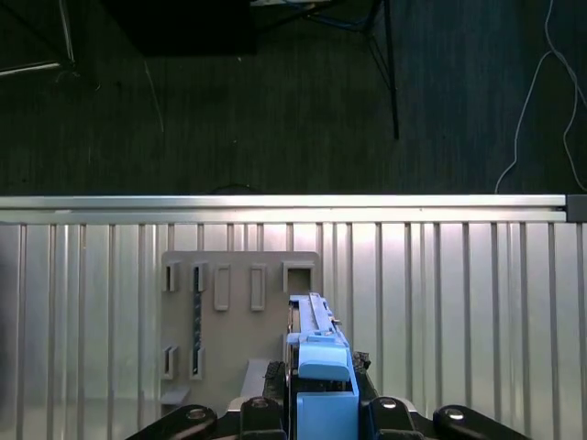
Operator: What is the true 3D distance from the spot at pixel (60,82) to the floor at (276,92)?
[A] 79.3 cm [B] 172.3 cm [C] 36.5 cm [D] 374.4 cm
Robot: [A] 79.3 cm
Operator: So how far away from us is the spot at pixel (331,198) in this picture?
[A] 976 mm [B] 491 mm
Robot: [B] 491 mm
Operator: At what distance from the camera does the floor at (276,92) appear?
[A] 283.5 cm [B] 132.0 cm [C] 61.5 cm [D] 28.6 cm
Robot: [B] 132.0 cm
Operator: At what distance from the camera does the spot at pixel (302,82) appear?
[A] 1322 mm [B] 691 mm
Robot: [A] 1322 mm
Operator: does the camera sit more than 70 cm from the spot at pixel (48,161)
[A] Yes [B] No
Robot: [A] Yes
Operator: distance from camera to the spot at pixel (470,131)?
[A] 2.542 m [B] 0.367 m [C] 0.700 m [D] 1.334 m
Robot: [D] 1.334 m
